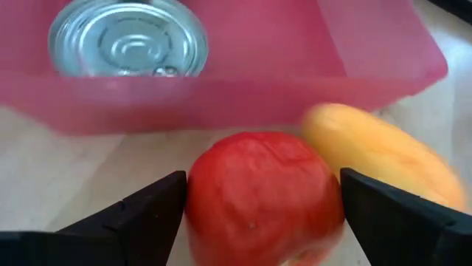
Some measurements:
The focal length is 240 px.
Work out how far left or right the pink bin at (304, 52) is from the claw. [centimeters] 4.2 centimeters to the right
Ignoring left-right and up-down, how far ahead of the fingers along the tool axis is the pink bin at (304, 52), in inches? About 4.1 inches
